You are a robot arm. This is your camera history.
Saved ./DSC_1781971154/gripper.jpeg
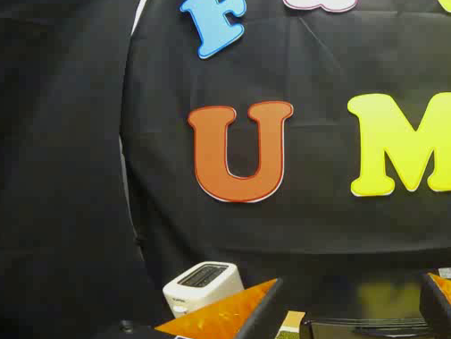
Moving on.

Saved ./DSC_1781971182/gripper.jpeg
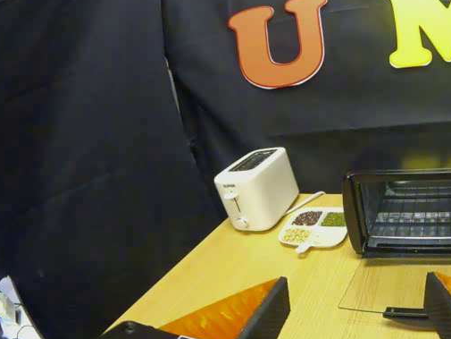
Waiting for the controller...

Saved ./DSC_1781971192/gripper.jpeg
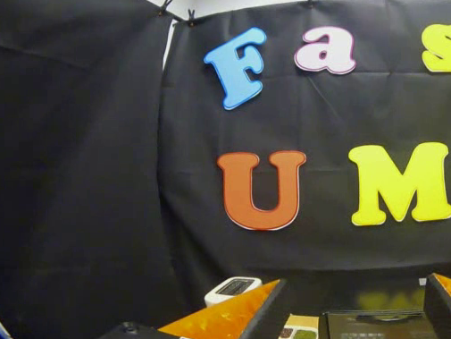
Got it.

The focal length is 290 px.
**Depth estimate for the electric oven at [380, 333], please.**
17.5 in.

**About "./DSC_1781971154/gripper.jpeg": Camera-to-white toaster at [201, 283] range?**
23.7 in.

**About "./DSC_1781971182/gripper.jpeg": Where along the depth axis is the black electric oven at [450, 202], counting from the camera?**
16.1 in.

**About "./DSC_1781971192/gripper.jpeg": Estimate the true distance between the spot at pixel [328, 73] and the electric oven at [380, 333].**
35.0 in.

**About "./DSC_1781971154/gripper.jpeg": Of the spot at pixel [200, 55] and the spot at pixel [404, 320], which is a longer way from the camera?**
The spot at pixel [200, 55].

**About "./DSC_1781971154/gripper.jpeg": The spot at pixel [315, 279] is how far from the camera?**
26.1 in.

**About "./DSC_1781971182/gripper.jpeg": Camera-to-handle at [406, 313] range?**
10.4 in.

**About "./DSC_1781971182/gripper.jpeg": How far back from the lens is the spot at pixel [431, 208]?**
16.6 in.

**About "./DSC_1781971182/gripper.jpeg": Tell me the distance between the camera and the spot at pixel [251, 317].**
4.3 in.

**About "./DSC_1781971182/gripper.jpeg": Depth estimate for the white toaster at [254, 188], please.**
24.4 in.

